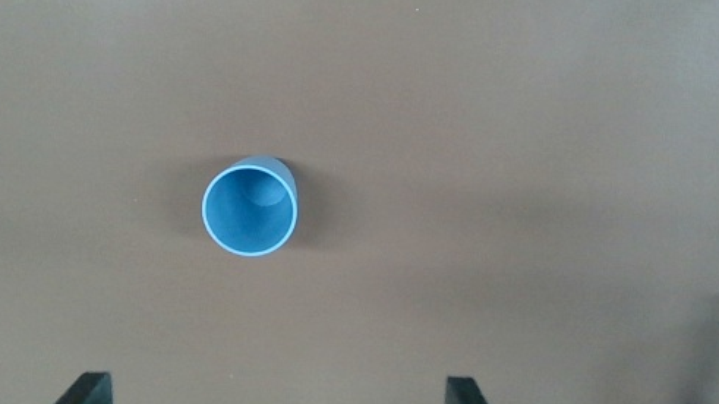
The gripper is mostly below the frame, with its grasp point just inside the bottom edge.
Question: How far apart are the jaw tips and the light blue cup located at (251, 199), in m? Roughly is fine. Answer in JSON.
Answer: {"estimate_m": 0.42}

